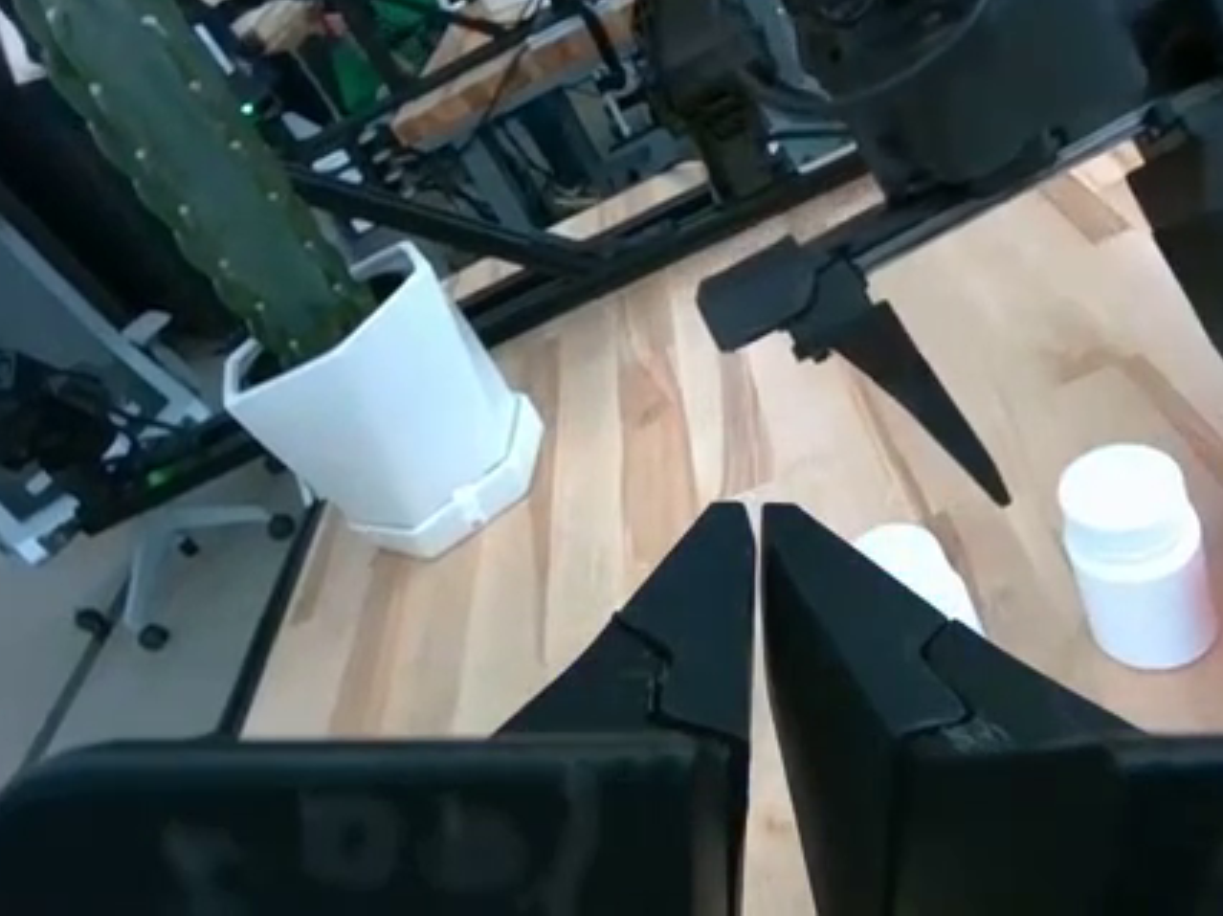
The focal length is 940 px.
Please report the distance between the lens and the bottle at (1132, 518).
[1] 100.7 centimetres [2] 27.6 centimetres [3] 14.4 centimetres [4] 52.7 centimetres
[2] 27.6 centimetres
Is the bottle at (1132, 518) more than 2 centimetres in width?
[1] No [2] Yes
[2] Yes
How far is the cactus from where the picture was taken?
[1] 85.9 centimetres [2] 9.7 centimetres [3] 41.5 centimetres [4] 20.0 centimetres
[3] 41.5 centimetres
